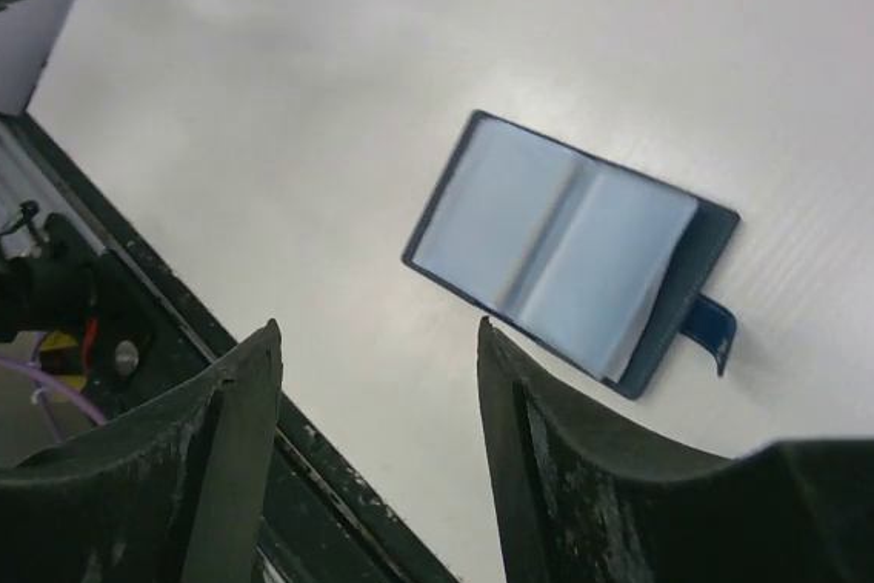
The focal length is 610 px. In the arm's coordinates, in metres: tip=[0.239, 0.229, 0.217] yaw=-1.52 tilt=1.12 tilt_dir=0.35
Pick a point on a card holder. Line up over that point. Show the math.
Card holder: pixel (568, 243)
Where the gripper would land: (573, 349)
Error right in the image ≈ -0.001 m
Error up in the image ≈ 0.055 m
Image right, in the arm's axes = (cos(yaw), sin(yaw)) = (cos(-1.52), sin(-1.52)) = (0.051, -0.999)
Image up, in the arm's axes = (-sin(yaw), cos(yaw)) = (0.999, 0.051)
Move = error right × image right + error up × image up = -0.001 × (0.051, -0.999) + 0.055 × (0.999, 0.051) = (0.055, 0.004) m
New position = tip + move = (0.239, 0.229) + (0.055, 0.004) = (0.294, 0.233) m
Length of the move = √(0.055² + 0.004²) = 0.055 m
Lined up before moving (within 0.02 m)? 0.055 ≥ 0.02, so no
